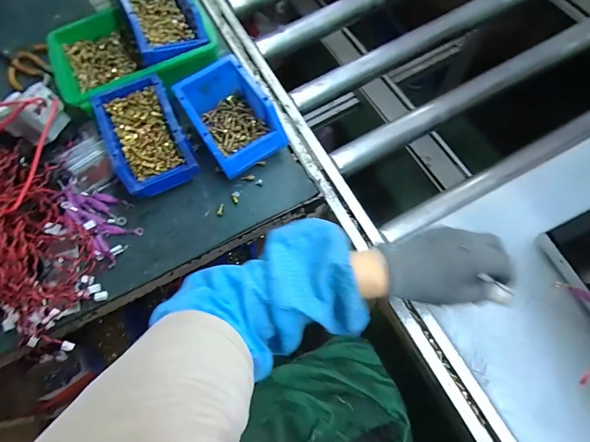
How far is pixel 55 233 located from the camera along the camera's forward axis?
48.1cm

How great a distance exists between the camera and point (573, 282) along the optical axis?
1.323ft

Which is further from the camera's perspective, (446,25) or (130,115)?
(446,25)

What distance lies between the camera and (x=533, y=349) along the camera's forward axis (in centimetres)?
40.3

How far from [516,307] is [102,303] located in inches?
21.59

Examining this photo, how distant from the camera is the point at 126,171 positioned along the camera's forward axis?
455 mm

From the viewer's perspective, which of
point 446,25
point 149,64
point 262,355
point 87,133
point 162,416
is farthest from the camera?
point 446,25

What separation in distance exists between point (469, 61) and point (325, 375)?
0.997m

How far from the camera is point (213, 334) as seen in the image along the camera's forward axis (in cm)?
23.9

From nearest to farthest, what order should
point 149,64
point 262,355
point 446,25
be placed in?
1. point 262,355
2. point 149,64
3. point 446,25

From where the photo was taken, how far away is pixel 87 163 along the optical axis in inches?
20.85

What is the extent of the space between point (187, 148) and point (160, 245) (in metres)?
0.145

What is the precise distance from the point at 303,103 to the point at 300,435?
1.691ft

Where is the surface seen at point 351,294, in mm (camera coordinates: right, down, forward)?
(53, 68, 302)

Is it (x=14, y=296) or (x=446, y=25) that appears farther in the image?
(x=446, y=25)

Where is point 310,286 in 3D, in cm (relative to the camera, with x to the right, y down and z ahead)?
(1.5, 6.1, 30.8)

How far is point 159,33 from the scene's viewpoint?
537 millimetres

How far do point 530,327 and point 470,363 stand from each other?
0.092m

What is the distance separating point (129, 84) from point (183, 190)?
18.0 centimetres

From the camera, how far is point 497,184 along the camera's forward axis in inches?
19.28

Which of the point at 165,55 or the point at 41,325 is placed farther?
the point at 165,55

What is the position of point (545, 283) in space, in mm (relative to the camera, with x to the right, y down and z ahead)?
(323, 80, 421)

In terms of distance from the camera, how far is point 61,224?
1.575 ft
